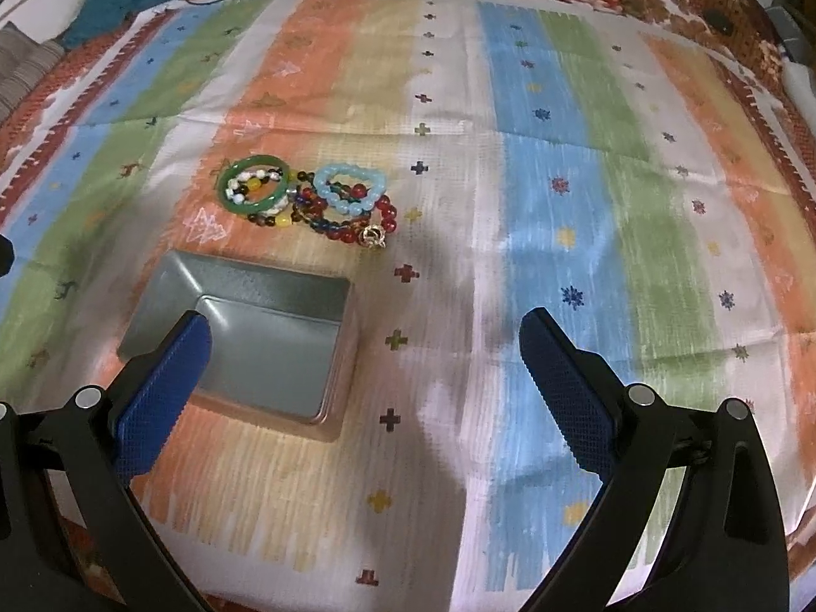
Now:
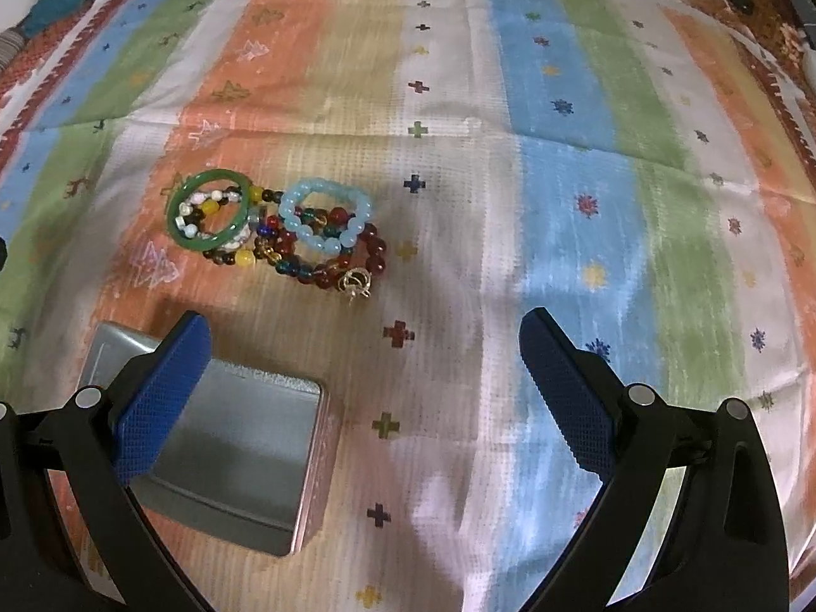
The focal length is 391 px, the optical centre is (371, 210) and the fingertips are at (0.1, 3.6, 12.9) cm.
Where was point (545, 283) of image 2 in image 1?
[525, 242]
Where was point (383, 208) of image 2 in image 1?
[395, 185]
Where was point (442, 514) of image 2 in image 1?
[444, 417]
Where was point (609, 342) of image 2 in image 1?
[582, 289]
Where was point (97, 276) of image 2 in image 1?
[153, 234]
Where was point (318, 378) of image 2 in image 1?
[341, 305]
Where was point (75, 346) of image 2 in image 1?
[128, 288]
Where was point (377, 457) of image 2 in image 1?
[389, 364]
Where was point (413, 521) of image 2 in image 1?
[420, 419]
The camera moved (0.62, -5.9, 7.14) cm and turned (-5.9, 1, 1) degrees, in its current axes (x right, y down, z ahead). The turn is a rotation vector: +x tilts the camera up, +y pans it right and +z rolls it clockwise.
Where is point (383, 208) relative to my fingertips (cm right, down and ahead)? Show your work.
Match in image 1: (395, 185)
Lens distortion: small
With the camera's turn undone = (395, 185) rotated by (5.9, -1, -1) degrees = (388, 144)
Disparity in y = 144 - 208 = -64 px
Pixels from centre = 144 - 210 = -66 px
Depth = (focal length * move down - pixels from centre * move ahead) / disparity = (391 * (-5.9) - (-66) * 7.14) / (-64) = (-2306.9 - (-471.24)) / (-64) = -1835.66 / (-64) = 28.7 cm
Right of the camera = (x - centre x) * depth / focal length = (383 - 371) * 28.7 / 391 = 0.9 cm
Down from the camera = (y - centre y) * depth / focal length = (208 - 210) * 28.7 / 391 = -0.1 cm
Offset = (right, down, depth) - fingertips = (0.9, -0.1, 28.7) - (0.1, 3.6, 12.9) = (0.8, -3.7, 15.8) cm
If I closed now, would that point be between the fingertips? no
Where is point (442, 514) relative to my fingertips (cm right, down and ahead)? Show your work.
Match in image 1: (444, 417)
Lens distortion: too large to triangulate
Depth by eye ~ 16.5 cm
Right of the camera ~ 3.9 cm
Down from the camera ~ 16.8 cm
Offset = (right, down, depth) - fingertips = (3.9, 16.8, 16.5) - (0.1, 3.6, 12.9) = (3.8, 13.2, 3.6) cm
If I closed now, would that point be between the fingertips? no
